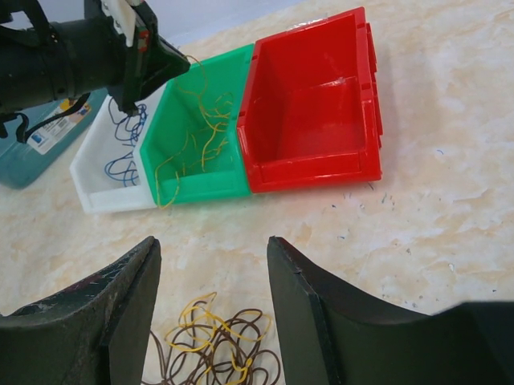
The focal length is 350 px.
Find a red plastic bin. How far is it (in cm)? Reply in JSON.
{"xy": [310, 123], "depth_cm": 39.8}
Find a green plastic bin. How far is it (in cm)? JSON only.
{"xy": [180, 132], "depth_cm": 44.0}
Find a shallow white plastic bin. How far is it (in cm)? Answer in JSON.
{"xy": [107, 168], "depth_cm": 48.3}
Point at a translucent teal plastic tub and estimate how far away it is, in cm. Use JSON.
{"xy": [5, 160], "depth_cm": 59.8}
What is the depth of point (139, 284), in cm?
10.8
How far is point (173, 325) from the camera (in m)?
0.337
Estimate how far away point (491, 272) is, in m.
0.239
